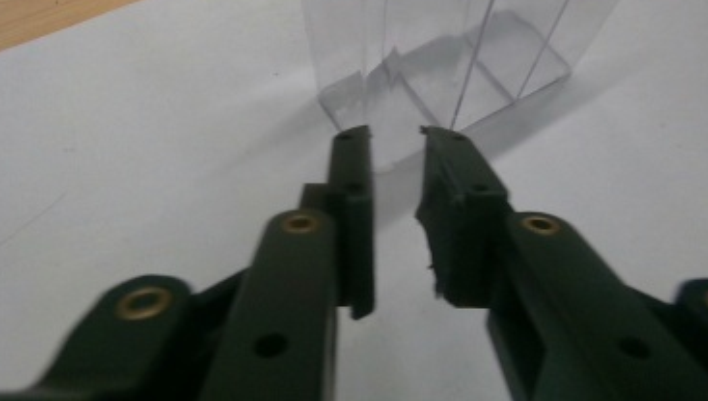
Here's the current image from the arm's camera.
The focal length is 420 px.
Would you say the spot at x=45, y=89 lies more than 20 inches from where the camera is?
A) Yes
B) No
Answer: B)
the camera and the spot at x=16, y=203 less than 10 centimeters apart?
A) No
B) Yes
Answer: A)
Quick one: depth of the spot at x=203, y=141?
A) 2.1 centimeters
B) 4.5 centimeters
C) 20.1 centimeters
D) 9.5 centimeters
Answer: C)
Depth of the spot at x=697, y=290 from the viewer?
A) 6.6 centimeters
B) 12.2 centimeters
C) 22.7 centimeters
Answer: A)
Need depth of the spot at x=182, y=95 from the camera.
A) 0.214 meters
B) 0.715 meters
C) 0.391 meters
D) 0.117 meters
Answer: A)
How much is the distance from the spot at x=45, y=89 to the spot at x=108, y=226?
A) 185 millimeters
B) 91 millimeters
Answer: B)
